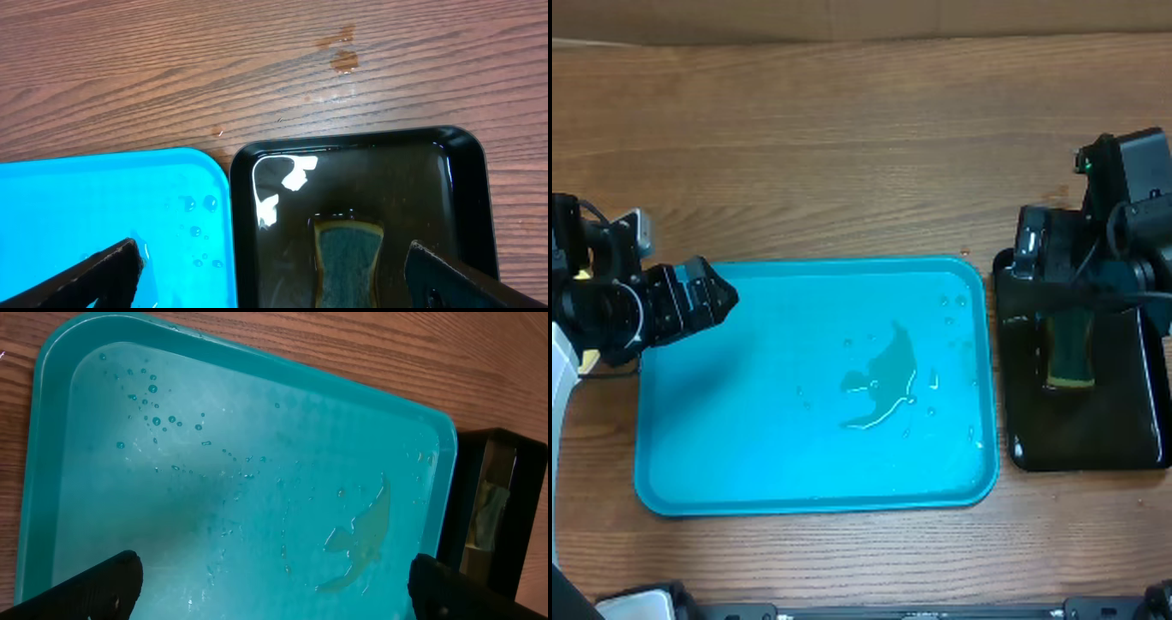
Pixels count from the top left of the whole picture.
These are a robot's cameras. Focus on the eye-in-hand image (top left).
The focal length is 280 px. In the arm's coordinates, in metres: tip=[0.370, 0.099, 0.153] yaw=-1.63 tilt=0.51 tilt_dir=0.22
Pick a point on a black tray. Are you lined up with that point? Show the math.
Black tray: at (466, 171)
Going straight down, the gripper lands at: (299, 201)
Error right in the image ≈ 0.131 m
Error up in the image ≈ 0.028 m
Image right, in the arm's axes = (cos(yaw), sin(yaw)) = (cos(-1.63), sin(-1.63)) = (-0.059, -0.998)
Image up, in the arm's axes = (-sin(yaw), cos(yaw)) = (0.998, -0.059)
Move = error right × image right + error up × image up = 0.131 × (-0.059, -0.998) + 0.028 × (0.998, -0.059) = (0.020, -0.132) m
New position = tip + move = (0.370, 0.099) + (0.020, -0.132) = (0.390, -0.033) m
Length of the move = √(0.020² + (-0.132)²) = 0.134 m
Lined up (within 0.02 m)? 0.134 ≥ 0.02, so no
